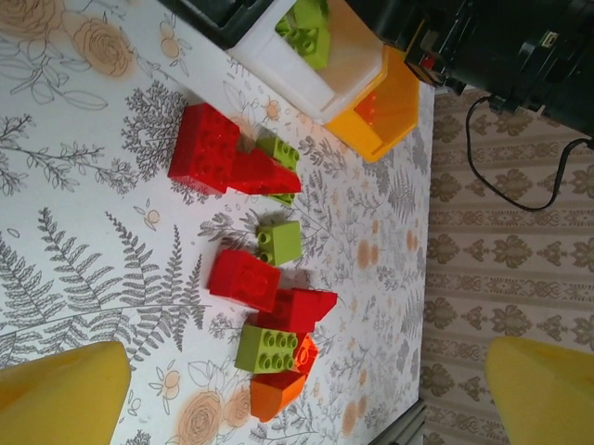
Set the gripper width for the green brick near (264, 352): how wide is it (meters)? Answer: Approximately 0.03m.
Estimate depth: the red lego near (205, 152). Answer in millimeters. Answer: Estimated at 216mm.
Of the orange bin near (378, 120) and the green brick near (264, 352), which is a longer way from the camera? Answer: The orange bin, by depth.
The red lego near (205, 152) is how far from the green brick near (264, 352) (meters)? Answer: Around 0.15m, point to point.
